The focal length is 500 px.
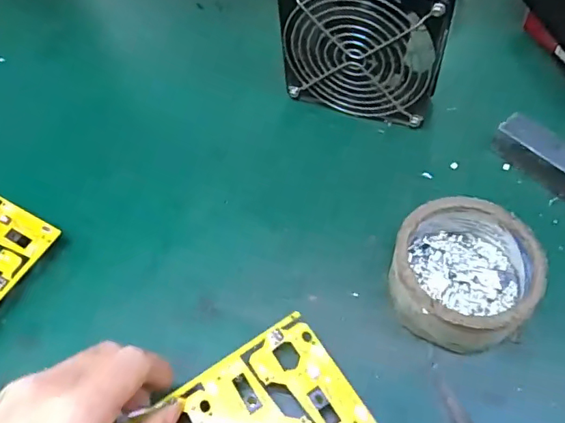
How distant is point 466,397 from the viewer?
0.977 ft

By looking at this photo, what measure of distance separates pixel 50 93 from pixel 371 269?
0.358 meters

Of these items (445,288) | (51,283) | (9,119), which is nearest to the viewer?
(445,288)

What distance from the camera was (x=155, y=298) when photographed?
1.149 ft

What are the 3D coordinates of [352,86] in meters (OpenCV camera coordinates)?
(0.055, -0.099, 0.389)

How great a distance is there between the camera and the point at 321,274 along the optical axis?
13.62 inches

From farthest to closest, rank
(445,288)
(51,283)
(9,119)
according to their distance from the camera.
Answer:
(9,119) → (51,283) → (445,288)

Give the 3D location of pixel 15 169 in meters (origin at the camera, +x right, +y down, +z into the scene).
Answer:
(-0.232, -0.037, 0.437)

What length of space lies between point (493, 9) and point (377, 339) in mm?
350

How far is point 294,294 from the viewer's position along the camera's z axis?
13.38 inches

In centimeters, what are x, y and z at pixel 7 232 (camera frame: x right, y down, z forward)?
(-19.6, 1.5, 36.0)

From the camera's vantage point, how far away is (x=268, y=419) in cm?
28.2

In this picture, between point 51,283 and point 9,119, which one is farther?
point 9,119

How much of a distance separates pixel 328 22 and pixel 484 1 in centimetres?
22.5

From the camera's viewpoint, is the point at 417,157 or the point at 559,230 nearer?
the point at 559,230

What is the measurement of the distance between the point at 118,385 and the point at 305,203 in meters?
0.189

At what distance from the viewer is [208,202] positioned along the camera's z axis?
0.393 meters

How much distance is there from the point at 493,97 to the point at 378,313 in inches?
8.47

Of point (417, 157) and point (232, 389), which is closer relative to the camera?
point (232, 389)

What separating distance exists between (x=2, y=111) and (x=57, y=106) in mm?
49

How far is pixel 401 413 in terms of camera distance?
0.296 m

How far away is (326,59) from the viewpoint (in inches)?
14.90

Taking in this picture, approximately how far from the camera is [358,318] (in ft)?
1.074
